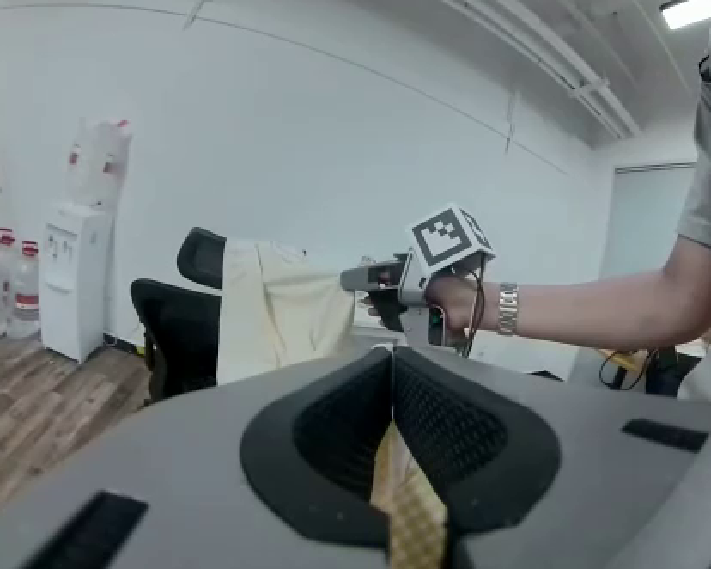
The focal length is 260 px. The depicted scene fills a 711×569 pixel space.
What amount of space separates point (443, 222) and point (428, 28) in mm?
2125

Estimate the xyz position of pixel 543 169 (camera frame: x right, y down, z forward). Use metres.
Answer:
(1.706, -0.977, 1.816)

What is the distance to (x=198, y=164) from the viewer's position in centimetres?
128.8

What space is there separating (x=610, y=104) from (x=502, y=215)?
144.7cm

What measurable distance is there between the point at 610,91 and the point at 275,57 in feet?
8.507

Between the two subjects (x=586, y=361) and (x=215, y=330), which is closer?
(x=215, y=330)

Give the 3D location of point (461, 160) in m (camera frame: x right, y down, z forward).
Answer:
(0.763, -0.878, 1.623)

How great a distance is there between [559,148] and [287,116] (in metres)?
2.464

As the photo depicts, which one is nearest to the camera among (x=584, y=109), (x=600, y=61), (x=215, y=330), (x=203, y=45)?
(x=215, y=330)

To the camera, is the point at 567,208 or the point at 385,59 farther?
the point at 567,208

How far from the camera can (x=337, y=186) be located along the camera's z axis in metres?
1.496

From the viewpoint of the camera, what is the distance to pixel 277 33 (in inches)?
44.49

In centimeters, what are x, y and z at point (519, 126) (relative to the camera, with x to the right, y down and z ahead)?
(139.5, -129.7, 165.6)

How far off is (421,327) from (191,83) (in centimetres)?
181.1

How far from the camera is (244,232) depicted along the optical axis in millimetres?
1456

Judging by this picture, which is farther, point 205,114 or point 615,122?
point 615,122

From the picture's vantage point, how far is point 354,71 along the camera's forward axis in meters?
1.300

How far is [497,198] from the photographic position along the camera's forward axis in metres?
1.772

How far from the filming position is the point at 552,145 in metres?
1.780

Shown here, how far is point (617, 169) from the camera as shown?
1.664 metres

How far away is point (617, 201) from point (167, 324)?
10.907ft

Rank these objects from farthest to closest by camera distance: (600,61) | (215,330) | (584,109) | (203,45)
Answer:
(584,109) > (600,61) > (203,45) > (215,330)

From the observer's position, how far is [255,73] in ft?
3.902
